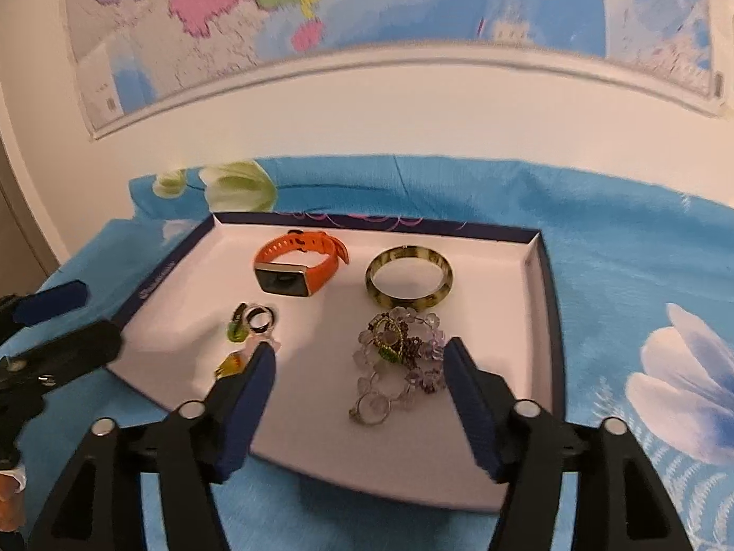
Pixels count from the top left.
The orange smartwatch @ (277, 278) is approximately 0.070m in width.
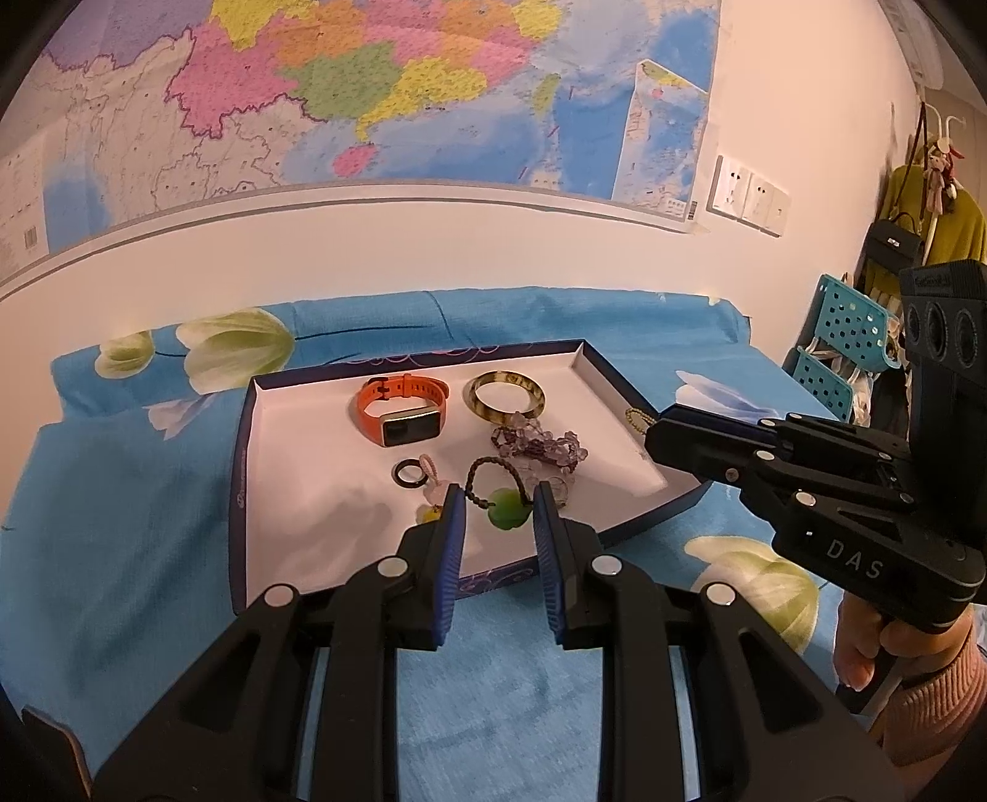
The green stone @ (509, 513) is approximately 0.013m in width.
